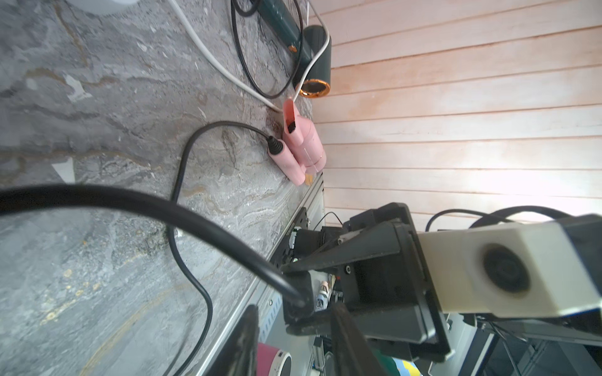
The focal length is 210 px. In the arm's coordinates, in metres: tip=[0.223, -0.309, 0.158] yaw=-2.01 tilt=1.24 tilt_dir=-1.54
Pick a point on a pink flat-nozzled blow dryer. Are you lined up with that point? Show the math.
Pink flat-nozzled blow dryer: at (301, 146)
Where the gripper would land, going straight down: (105, 268)
Offset right in the picture ≈ 0.274 m
Offset up in the picture ≈ 0.120 m
Picture right, in the arm's axes = (cos(yaw), sin(yaw)) = (cos(-2.01), sin(-2.01)) = (-0.425, -0.905)
Picture up, in the arm's axes = (-sin(yaw), cos(yaw)) = (0.905, -0.425)
Move = offset right × picture right + offset up × picture up = 0.274 × (-0.425, -0.905) + 0.120 × (0.905, -0.425) = (-0.008, -0.299) m
Target = tip + move = (0.223, -0.309) + (-0.008, -0.299) = (0.215, -0.608) m
Distance to move = √((-0.008)² + (-0.299)²) = 0.299 m
Lined up (within 0.02 m)? 0.299 ≥ 0.02, so no
